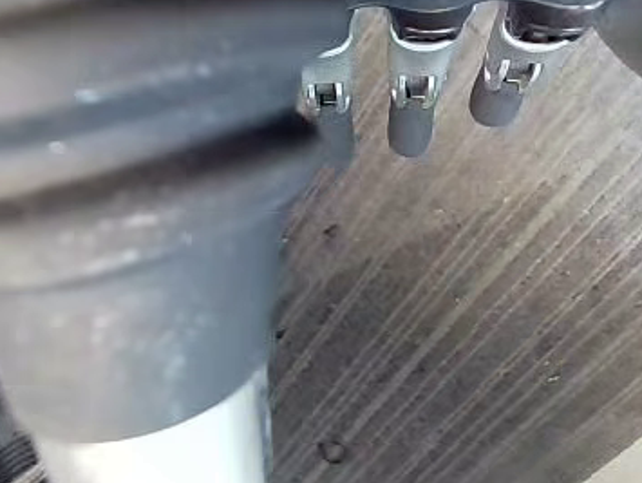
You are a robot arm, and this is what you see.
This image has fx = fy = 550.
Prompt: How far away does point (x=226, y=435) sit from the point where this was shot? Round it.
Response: About 3 inches

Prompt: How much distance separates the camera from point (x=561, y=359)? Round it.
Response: About 24 inches

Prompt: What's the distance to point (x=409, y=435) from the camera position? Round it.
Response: About 27 inches

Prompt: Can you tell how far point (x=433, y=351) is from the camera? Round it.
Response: About 25 inches

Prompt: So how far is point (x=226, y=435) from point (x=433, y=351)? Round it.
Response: About 23 inches

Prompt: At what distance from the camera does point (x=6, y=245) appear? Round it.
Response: About 2 inches

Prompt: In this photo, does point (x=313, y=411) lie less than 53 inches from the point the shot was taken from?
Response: Yep

